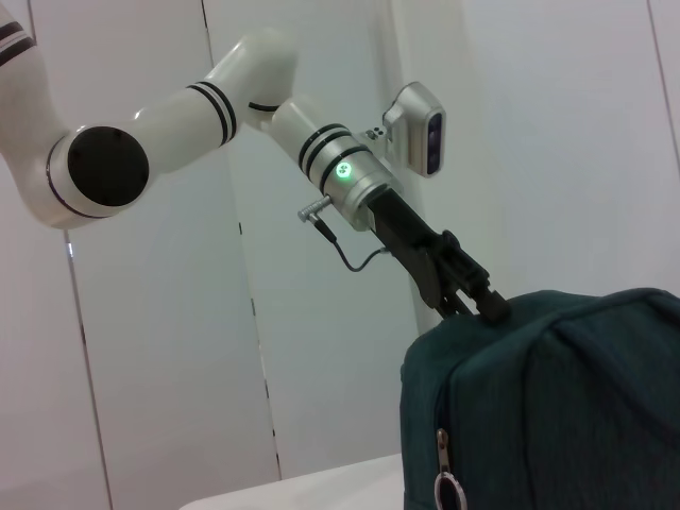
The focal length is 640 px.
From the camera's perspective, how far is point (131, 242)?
4.623 ft

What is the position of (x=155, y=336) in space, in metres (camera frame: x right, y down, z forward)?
(-0.424, 0.175, 1.430)

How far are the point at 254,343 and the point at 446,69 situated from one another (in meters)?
0.71

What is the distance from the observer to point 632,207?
738 millimetres

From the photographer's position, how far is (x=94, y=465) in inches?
57.12

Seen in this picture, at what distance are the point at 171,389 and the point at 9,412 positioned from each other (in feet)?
1.20

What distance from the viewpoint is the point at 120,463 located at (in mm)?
1450

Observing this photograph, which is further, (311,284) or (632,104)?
(311,284)

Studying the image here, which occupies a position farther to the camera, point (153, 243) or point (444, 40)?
point (153, 243)

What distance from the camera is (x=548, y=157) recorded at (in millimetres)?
865

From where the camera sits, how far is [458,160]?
1.10 meters

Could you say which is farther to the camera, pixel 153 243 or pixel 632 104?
pixel 153 243

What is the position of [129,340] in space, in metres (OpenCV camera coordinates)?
(-0.483, 0.184, 1.434)

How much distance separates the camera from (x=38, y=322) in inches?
56.67

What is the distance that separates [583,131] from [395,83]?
573 mm

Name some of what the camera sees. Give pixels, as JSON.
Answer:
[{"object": "bag", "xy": [553, 404]}]

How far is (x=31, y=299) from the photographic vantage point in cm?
143.6

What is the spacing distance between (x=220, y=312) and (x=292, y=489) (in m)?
0.74
